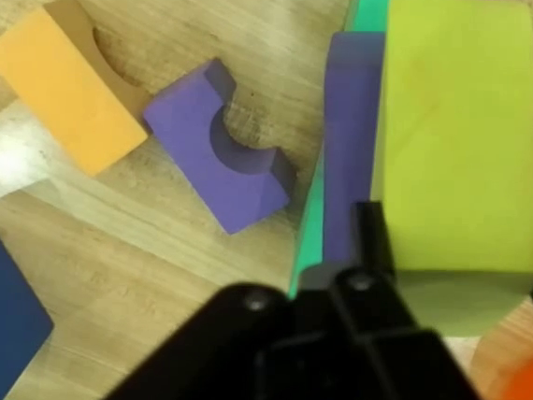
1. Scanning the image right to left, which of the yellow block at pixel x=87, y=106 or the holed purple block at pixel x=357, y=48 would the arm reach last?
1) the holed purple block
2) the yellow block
2)
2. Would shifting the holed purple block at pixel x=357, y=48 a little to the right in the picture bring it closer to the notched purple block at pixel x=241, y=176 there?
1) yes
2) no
2)
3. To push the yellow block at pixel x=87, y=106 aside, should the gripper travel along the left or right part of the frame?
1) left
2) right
1)
